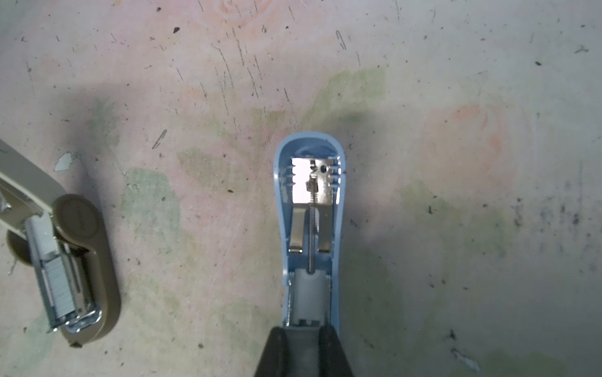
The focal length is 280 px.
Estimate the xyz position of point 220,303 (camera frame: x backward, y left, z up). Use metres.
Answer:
(-0.134, 0.039, -0.052)

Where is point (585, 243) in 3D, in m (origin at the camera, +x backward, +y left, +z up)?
(-0.119, -0.121, -0.021)

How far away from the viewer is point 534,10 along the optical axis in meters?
0.143

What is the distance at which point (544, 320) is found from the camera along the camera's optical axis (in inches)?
4.55

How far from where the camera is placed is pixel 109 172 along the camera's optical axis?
15.7 centimetres

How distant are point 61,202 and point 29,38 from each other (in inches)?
5.36

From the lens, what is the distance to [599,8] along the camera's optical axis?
13.9cm

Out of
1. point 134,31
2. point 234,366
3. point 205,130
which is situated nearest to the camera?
point 234,366

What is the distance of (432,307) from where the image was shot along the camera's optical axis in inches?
4.77

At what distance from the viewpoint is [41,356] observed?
0.142 metres

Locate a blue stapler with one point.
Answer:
(309, 223)

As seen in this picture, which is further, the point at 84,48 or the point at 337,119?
the point at 84,48

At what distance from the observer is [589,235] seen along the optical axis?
0.393 feet

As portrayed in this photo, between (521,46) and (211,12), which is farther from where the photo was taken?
(211,12)

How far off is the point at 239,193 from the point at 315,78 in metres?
0.072

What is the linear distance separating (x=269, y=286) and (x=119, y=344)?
8.1 centimetres

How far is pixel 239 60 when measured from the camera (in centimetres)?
16.0

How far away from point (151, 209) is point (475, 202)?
0.533 feet
